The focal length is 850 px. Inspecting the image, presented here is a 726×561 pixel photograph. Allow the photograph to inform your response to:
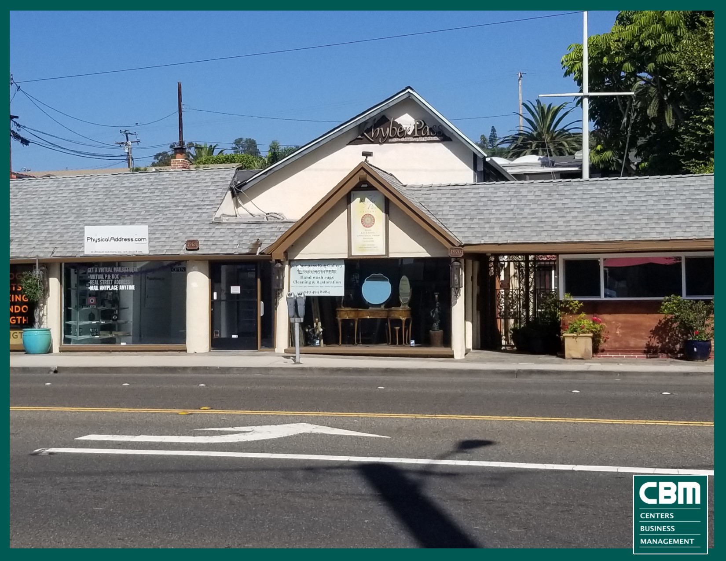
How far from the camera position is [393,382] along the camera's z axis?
52.5ft

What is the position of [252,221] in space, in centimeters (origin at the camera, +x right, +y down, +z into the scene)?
(-297, -158, 2269)

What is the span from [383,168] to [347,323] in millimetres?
8508

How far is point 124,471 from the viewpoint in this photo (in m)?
8.26

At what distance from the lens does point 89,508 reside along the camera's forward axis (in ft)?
23.0

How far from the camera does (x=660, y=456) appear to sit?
8.50 m

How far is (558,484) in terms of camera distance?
7.54 meters

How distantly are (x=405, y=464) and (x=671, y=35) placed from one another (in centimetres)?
2987

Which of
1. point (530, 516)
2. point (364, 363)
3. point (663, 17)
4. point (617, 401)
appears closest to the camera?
point (530, 516)

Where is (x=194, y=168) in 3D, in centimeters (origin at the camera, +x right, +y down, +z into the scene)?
(-583, -388, 2919)

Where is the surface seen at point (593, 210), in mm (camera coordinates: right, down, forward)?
(5558, -1677, 20391)

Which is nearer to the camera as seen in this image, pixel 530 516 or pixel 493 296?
pixel 530 516

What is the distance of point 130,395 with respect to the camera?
13.9 m

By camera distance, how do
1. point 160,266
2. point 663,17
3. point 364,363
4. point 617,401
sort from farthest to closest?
1. point 663,17
2. point 160,266
3. point 364,363
4. point 617,401

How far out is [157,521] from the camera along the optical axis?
6.59 m

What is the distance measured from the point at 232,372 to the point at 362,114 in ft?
40.2

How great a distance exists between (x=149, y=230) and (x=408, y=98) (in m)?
9.74

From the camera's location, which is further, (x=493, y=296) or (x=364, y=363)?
(x=493, y=296)

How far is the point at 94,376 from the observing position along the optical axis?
17.8 meters

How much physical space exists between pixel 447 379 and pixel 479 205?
20.7ft

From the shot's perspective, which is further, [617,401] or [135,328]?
[135,328]

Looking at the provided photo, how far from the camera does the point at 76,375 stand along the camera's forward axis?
715 inches

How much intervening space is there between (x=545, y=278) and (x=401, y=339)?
261 inches
